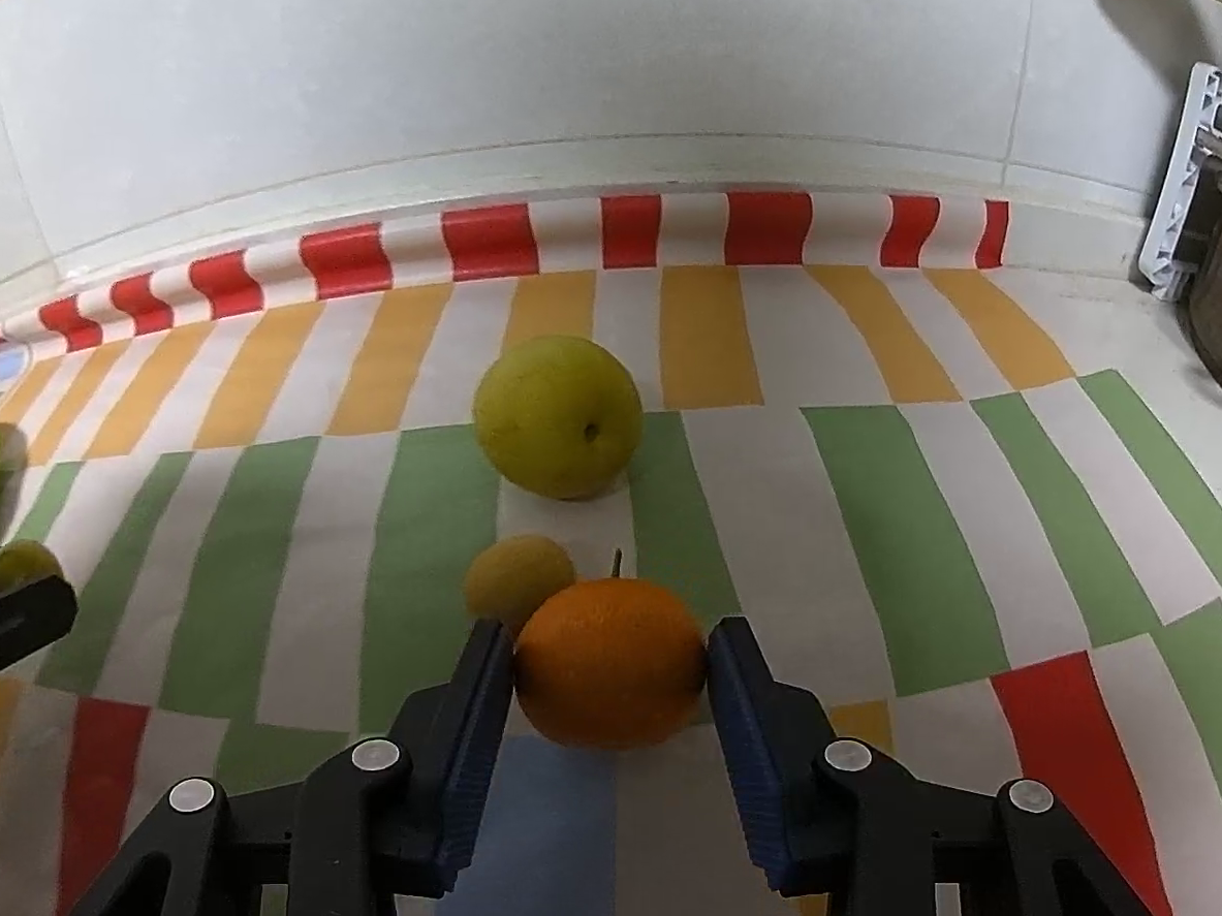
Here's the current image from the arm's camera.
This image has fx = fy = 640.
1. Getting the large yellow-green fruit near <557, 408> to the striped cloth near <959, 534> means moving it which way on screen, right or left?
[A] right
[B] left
[A]
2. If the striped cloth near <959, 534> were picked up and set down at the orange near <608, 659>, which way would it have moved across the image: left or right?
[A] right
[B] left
[B]
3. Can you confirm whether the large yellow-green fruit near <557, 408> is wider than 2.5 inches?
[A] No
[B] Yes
[A]
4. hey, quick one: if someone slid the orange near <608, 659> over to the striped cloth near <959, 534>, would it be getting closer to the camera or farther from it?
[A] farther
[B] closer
[A]
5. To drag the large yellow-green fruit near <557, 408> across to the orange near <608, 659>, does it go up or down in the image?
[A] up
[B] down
[B]
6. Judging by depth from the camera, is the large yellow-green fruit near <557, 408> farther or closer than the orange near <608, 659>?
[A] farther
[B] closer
[A]
